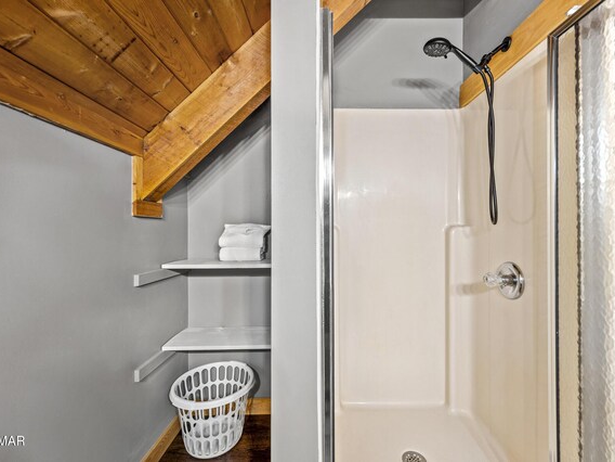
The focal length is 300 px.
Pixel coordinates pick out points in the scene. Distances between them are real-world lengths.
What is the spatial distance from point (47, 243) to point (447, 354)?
1.55 m

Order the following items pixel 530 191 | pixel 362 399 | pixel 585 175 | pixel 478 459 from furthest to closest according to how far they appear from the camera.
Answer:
1. pixel 362 399
2. pixel 478 459
3. pixel 530 191
4. pixel 585 175

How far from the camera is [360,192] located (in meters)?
1.40

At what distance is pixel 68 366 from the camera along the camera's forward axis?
2.81 feet

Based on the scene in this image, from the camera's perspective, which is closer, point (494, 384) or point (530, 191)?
point (530, 191)

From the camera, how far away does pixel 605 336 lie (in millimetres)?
628

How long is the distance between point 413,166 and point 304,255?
0.87m

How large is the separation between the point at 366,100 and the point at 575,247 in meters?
1.09

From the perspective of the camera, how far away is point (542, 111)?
2.81 feet

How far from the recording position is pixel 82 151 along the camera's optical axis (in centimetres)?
93

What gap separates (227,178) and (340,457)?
135 cm

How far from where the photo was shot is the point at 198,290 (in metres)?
1.57

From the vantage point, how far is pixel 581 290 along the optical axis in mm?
695

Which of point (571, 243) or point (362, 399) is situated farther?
point (362, 399)

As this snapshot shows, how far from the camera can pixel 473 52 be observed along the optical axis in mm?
1322

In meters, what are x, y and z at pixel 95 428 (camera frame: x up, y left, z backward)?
(-0.62, 0.66, -0.96)

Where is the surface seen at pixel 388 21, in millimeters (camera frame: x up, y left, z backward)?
(1040, -403, -1444)

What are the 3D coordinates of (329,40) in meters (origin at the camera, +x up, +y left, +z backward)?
(0.48, -0.06, -0.74)

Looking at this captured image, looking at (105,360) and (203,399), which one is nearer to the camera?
(105,360)

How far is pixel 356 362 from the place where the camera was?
4.59 ft

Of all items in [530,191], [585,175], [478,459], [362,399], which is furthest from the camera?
[362,399]

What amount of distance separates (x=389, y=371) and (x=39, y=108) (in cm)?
156

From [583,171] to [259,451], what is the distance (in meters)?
1.53
